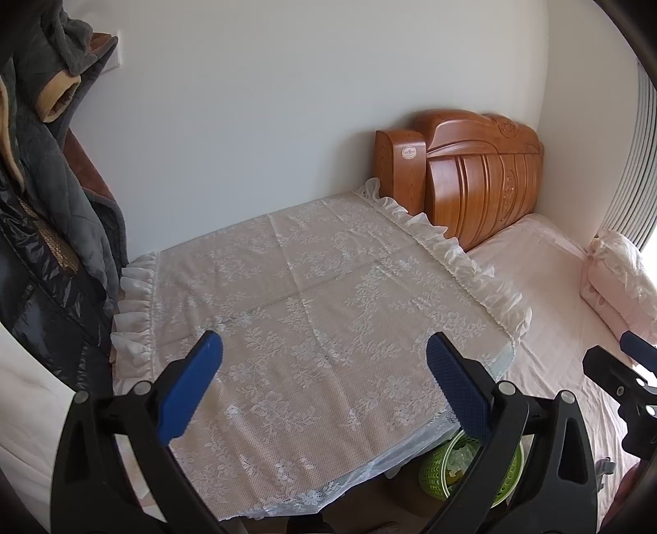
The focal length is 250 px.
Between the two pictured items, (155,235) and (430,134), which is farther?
(430,134)

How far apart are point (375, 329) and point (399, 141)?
0.488 metres

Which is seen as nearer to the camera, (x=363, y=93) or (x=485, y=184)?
(x=363, y=93)

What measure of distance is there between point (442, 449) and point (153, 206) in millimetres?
954

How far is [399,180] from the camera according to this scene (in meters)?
0.641

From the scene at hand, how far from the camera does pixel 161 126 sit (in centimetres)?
39.9

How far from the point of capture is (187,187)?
510mm

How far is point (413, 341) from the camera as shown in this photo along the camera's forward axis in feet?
1.204

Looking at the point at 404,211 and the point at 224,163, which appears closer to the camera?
the point at 224,163

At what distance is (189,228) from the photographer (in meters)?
0.565

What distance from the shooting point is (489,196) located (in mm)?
846

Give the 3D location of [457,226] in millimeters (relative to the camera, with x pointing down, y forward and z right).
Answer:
(-144, 813, 480)

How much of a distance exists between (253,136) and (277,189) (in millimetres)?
154

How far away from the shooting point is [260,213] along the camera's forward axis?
637 millimetres

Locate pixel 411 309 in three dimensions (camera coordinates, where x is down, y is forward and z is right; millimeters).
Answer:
(74, 413, 150)

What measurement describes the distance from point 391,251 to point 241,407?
408 millimetres

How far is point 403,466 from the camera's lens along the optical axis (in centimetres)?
61.0

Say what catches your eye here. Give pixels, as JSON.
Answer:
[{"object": "frame dark coats", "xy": [49, 206]}]
